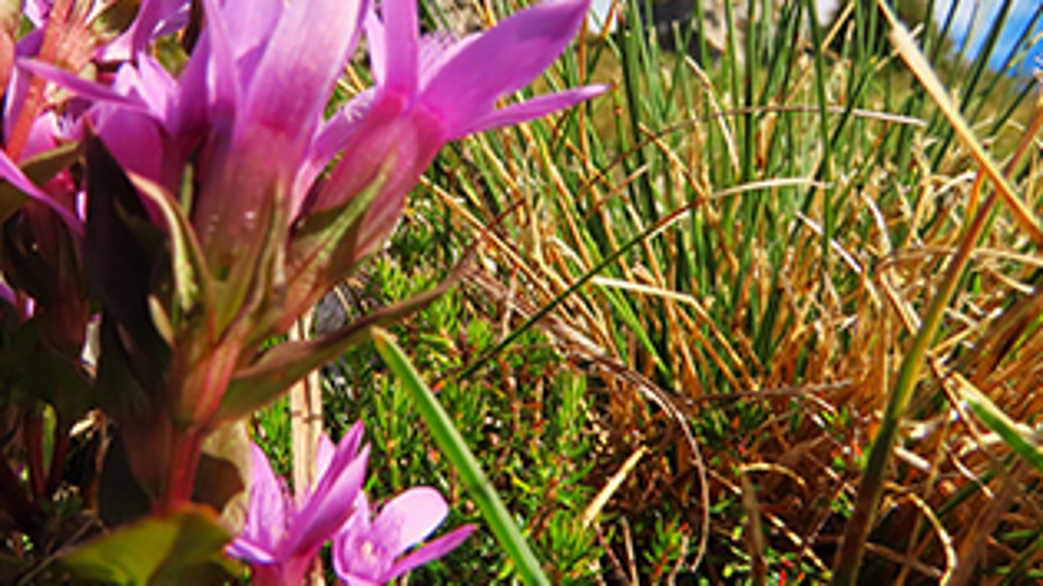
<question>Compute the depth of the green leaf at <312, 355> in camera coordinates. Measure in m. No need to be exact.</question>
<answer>0.06 m</answer>
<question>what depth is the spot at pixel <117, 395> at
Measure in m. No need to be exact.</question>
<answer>0.06 m</answer>
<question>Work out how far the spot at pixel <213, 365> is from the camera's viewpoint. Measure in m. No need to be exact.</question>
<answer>0.06 m</answer>
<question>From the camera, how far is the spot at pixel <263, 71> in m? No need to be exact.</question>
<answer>0.06 m</answer>
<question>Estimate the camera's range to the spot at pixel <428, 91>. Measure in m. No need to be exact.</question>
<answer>0.06 m</answer>
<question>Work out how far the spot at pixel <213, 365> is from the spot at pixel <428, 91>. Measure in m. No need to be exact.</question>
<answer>0.02 m</answer>
